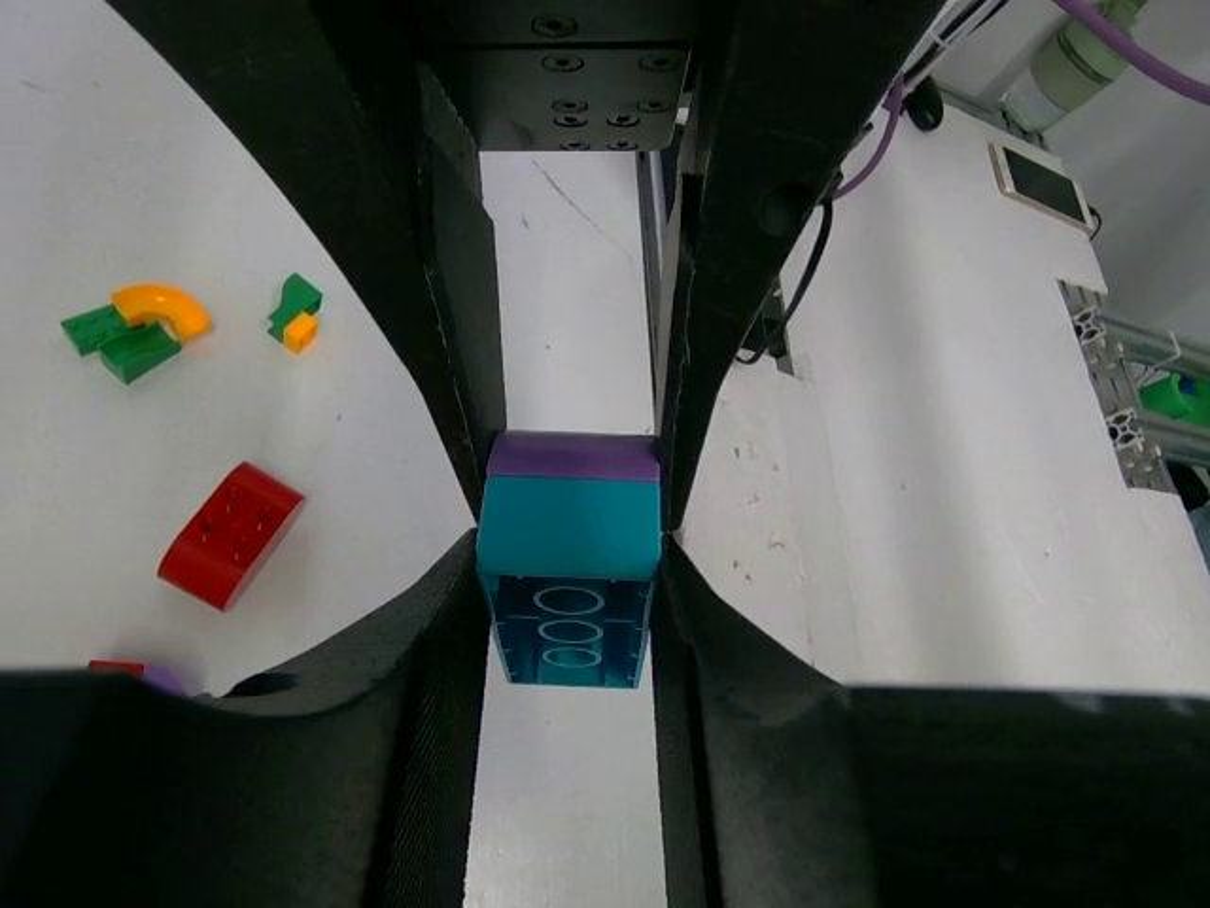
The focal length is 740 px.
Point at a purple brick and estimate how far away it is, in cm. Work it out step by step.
Location: (549, 454)
Edges: (492, 453), (657, 459)
Size in the image = √((657 - 492)² + (459 - 453)²) = 165 px
Physical size ≈ 3.0 cm
Distance = focal length × physical size / size in the image = 740 × 3.0 / 165 = 13.5 cm
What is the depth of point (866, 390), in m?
0.60
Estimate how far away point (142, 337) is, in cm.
35.7
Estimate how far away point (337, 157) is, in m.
0.09
